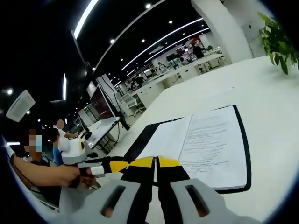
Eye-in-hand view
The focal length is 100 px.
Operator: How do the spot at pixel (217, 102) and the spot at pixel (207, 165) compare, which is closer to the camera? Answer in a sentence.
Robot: The spot at pixel (207, 165) is closer.
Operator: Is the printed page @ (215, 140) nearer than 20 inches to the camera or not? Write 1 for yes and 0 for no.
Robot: 1
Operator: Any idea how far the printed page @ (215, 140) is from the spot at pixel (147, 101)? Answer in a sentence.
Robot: It comes to 112.8 inches.
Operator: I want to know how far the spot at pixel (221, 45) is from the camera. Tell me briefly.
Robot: About 66.9 inches.
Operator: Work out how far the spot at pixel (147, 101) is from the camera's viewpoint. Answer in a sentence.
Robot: I'd estimate 119.4 inches.
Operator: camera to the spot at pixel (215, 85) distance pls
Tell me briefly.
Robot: 21.0 inches or so.
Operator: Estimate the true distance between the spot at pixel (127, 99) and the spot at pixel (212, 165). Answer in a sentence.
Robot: I'd say 138.5 inches.
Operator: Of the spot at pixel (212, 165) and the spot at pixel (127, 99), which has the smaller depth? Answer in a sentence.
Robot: The spot at pixel (212, 165) is nearer.
